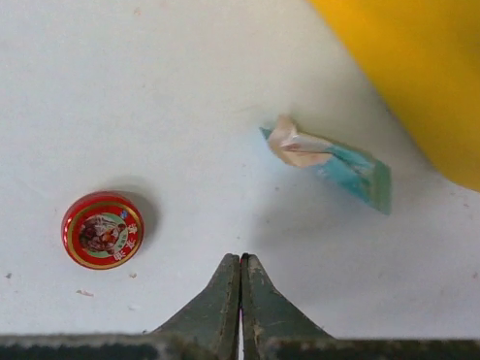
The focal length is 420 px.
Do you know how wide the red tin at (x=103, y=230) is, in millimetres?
25 mm
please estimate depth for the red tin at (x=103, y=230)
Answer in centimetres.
13.4 cm
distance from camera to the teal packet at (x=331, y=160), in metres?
0.166 m
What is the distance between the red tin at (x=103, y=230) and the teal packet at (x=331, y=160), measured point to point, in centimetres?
9.0 cm
